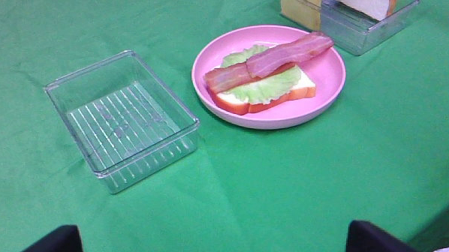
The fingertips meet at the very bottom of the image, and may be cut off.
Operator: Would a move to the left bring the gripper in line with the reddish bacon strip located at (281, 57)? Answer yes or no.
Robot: no
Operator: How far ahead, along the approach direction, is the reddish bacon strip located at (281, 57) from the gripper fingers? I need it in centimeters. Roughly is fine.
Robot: approx. 43cm
